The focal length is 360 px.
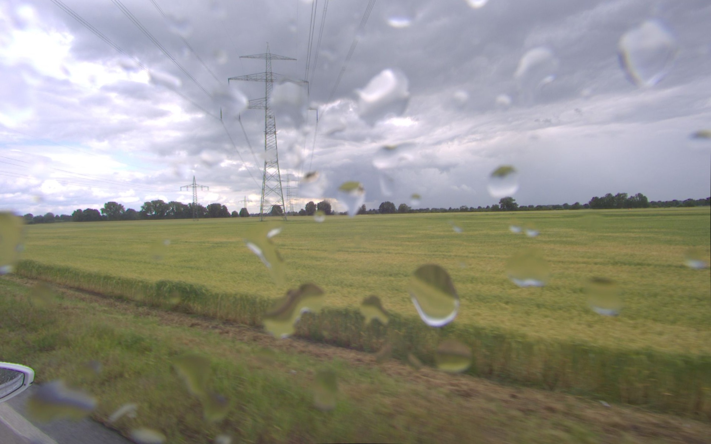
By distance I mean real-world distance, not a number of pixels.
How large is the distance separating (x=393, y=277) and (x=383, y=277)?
2.28 feet

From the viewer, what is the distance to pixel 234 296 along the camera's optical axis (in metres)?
8.43

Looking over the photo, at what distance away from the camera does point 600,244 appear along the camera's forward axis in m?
24.0

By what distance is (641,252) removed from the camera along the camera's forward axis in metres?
19.1

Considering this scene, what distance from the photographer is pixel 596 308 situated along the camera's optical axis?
7479mm

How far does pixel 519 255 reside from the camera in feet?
59.9

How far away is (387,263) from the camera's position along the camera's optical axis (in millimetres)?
15324

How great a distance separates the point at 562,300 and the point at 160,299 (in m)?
10.3

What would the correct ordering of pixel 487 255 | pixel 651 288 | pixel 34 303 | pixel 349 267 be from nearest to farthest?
pixel 34 303, pixel 651 288, pixel 349 267, pixel 487 255

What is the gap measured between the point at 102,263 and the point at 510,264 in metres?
17.1

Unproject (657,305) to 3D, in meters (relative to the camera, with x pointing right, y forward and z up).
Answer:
(6.36, 7.68, -1.56)

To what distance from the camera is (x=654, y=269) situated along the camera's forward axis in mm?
13291

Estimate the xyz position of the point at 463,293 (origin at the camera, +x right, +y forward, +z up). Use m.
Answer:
(2.70, 9.11, -1.55)

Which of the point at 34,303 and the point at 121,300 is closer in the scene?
the point at 34,303

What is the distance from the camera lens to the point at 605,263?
15.0 m

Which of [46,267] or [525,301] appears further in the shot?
[46,267]

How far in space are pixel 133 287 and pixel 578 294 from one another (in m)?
12.4

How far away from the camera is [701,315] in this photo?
7087 mm

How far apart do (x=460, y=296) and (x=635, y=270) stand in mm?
8782

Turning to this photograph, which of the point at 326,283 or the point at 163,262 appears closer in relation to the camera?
the point at 326,283

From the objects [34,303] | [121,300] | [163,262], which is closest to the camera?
[34,303]

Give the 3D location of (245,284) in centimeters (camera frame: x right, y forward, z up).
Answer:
(-309, 1017, -151)

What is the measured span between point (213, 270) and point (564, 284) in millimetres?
11725
